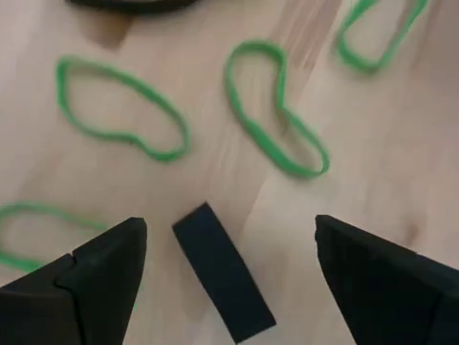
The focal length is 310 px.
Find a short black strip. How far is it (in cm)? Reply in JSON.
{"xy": [218, 273], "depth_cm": 14.1}
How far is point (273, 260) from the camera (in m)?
0.142
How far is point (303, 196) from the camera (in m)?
0.145
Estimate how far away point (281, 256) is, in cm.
14.2
